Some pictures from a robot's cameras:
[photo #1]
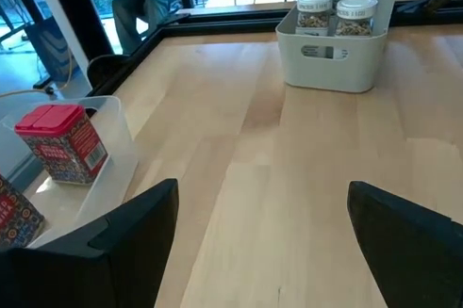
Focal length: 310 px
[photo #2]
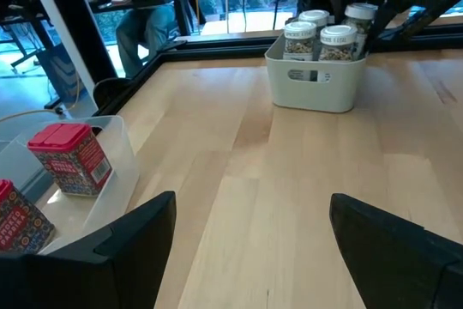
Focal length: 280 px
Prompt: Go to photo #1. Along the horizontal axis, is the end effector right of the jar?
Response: No

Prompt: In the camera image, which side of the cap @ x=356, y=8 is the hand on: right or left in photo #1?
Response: left

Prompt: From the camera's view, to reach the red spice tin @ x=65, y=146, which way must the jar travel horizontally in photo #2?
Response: left

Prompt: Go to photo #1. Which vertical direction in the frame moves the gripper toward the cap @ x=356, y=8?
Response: up

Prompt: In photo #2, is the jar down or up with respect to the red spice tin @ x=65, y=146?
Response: up

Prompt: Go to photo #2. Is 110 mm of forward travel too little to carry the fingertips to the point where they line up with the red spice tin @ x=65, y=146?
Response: Yes

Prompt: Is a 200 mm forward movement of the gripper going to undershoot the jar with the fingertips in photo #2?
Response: Yes

